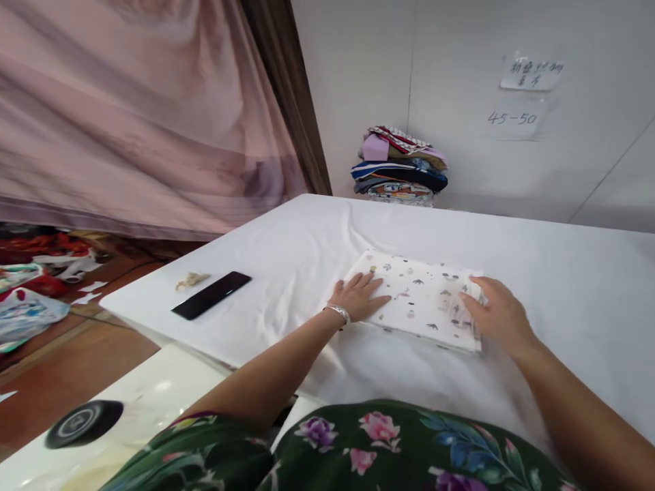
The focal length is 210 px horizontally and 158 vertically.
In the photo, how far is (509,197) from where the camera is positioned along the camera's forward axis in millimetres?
1025

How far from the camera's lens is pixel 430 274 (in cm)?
44.9

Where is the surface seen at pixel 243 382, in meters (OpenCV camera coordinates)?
(-0.094, 0.216, 0.283)

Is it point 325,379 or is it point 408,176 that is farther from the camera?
point 408,176

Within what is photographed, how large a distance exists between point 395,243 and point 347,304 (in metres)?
0.303

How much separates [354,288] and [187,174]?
1.097m

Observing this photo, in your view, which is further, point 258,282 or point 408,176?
point 408,176

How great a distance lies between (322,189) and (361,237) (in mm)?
1386

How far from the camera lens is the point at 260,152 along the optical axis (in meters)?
1.445

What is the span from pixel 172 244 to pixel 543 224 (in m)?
2.259

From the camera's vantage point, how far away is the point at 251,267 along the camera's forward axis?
65.1 centimetres

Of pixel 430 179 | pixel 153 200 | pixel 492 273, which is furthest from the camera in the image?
pixel 153 200

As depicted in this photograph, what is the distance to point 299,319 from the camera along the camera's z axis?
46.7 cm

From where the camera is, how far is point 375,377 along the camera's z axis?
333mm

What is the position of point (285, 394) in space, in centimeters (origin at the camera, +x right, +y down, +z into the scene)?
(-5.1, 26.6, 30.6)

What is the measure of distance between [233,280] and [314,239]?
26.0 centimetres

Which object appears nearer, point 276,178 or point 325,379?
point 325,379

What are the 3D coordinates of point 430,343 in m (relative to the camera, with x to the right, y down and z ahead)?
(0.186, 0.235, 0.347)

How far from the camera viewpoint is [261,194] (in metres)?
1.532

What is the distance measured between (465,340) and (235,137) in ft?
5.097

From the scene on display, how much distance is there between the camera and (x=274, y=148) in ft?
4.937

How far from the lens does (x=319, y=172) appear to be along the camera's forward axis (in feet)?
5.651

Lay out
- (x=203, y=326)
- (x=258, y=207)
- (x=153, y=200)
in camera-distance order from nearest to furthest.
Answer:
(x=203, y=326) → (x=153, y=200) → (x=258, y=207)
